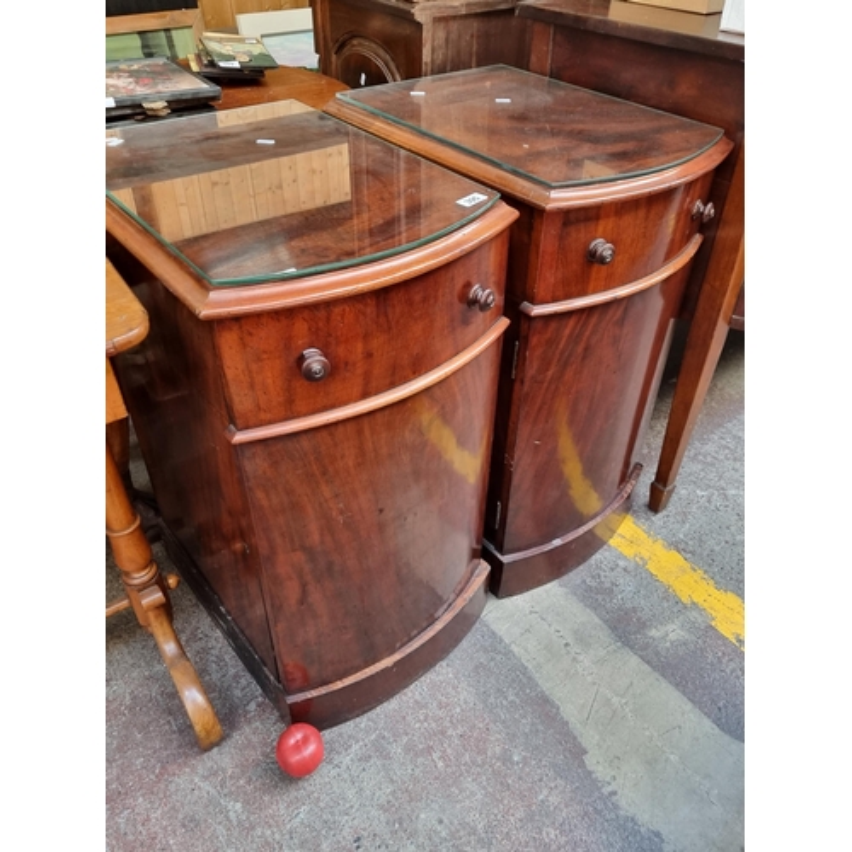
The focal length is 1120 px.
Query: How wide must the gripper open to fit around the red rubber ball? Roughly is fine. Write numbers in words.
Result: Six centimetres.
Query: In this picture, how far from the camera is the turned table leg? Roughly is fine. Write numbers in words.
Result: One hundred fifty-seven centimetres.
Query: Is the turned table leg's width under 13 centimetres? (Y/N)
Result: Y.
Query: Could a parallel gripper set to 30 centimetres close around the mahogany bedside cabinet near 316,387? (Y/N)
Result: N.
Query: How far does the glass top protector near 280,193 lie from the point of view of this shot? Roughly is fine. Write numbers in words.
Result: One hundred thirty centimetres.
